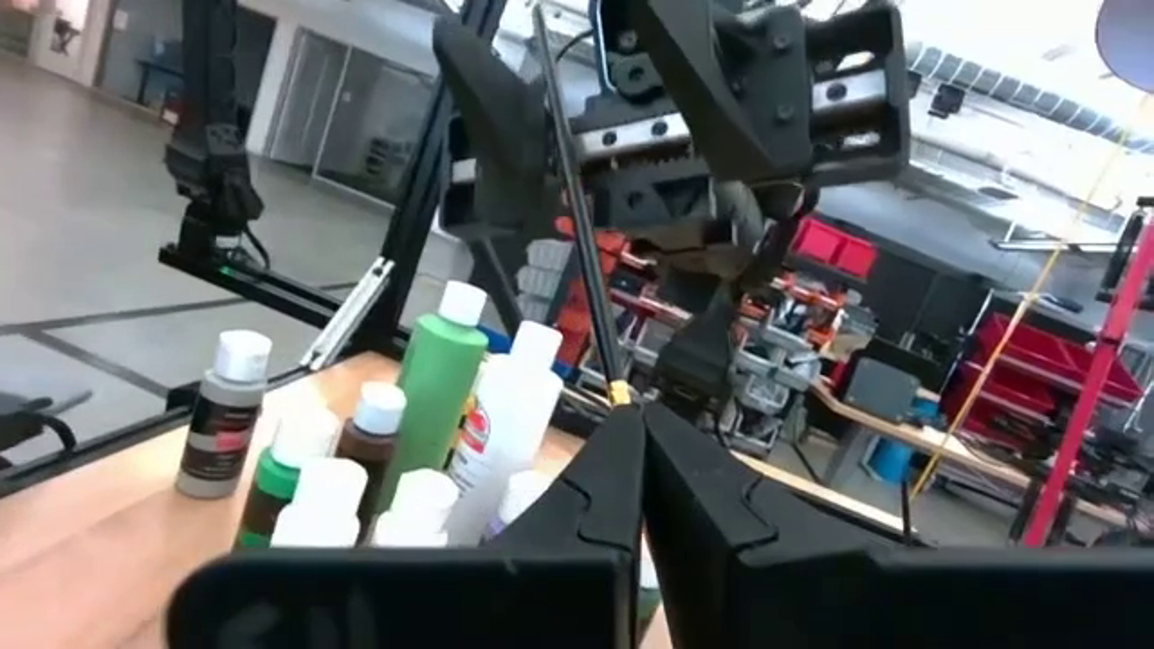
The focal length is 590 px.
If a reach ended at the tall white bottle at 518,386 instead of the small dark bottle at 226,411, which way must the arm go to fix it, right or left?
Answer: left
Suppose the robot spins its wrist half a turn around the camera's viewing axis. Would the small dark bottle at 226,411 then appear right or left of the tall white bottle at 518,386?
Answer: right
